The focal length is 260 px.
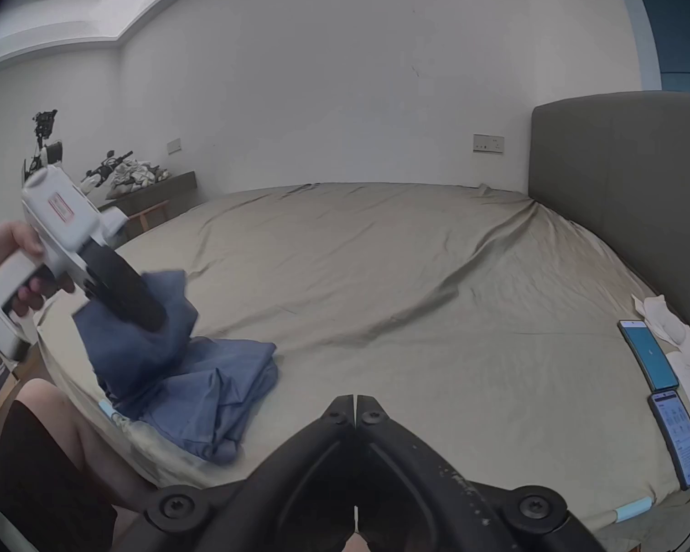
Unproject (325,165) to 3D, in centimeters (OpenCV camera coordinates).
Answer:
(-12.0, -65.8, 145.8)

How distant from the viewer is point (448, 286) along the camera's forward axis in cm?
44.4

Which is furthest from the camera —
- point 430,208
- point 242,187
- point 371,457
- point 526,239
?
point 242,187

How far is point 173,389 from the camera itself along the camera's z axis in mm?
227

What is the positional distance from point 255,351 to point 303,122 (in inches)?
57.43

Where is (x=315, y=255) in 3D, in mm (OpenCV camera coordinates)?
(-69, -47, 608)

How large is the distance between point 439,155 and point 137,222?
1921 mm

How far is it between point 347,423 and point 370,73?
5.107 ft

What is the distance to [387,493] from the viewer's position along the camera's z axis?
61 millimetres

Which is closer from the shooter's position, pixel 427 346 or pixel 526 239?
pixel 427 346

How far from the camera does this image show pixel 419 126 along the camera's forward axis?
1212 millimetres

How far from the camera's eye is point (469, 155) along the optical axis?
3.970 ft

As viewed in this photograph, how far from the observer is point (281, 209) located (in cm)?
105.3

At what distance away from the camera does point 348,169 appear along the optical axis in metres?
1.44

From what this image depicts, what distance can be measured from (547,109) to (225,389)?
1.48 meters

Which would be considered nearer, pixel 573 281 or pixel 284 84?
pixel 573 281

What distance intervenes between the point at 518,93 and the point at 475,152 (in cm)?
44.8

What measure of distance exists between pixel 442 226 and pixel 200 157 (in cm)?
179.9

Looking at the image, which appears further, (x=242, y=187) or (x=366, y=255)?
(x=242, y=187)

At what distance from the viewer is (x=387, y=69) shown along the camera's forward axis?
109.1 cm

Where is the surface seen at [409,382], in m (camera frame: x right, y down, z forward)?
(0.074, 0.125, 0.280)

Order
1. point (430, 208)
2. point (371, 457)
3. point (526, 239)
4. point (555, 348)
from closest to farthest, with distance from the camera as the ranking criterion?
point (371, 457)
point (555, 348)
point (526, 239)
point (430, 208)

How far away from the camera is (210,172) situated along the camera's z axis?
1668mm
